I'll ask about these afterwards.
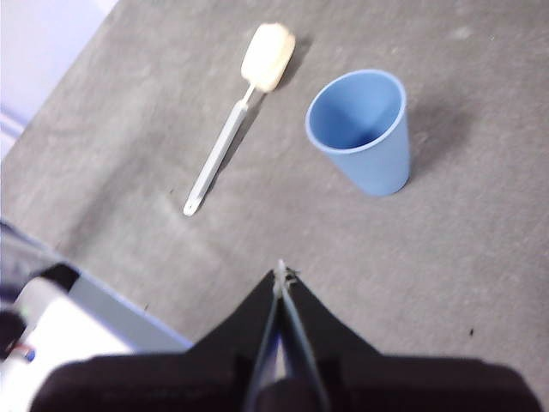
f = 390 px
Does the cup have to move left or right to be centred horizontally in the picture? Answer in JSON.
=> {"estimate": "left"}
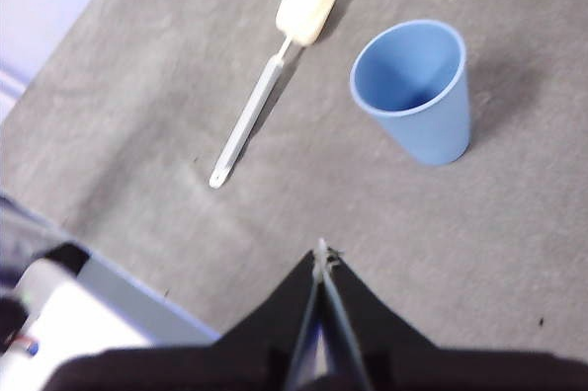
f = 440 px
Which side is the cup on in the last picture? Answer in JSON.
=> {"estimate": "right"}
